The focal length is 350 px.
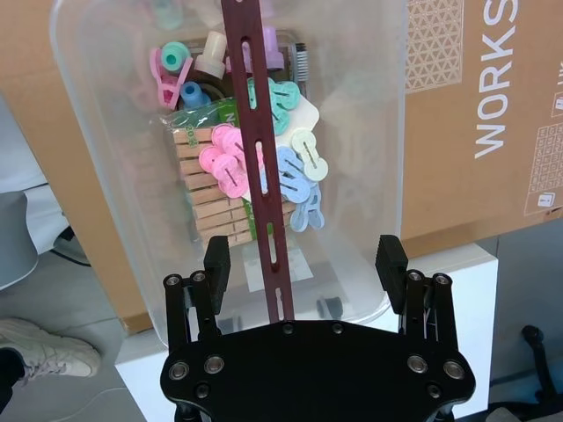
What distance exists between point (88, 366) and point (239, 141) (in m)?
1.031

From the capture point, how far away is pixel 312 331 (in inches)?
4.79

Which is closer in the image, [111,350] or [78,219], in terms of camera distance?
[78,219]

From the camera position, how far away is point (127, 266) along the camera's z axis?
391 mm

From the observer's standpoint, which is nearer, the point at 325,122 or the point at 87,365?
the point at 325,122

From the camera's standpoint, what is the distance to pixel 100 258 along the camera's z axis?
1.250ft

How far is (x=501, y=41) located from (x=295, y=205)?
280 millimetres

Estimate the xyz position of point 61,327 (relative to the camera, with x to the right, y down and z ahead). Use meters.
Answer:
(-0.649, 0.343, 1.016)

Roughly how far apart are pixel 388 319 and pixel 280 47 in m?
0.328

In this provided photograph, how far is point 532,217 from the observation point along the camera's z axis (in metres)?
0.467

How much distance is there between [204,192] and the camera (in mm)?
328

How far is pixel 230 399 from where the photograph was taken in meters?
0.100

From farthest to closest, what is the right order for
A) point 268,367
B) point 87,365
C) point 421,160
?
point 87,365
point 421,160
point 268,367

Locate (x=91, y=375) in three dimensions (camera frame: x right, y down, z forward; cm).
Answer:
(-58.7, 51.3, 106.9)

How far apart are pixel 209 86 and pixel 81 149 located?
0.461 ft

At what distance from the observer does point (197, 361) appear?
111 millimetres

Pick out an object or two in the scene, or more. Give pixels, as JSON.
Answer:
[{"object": "handle bar", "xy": [259, 149]}]

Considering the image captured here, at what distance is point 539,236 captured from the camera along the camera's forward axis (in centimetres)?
114.6
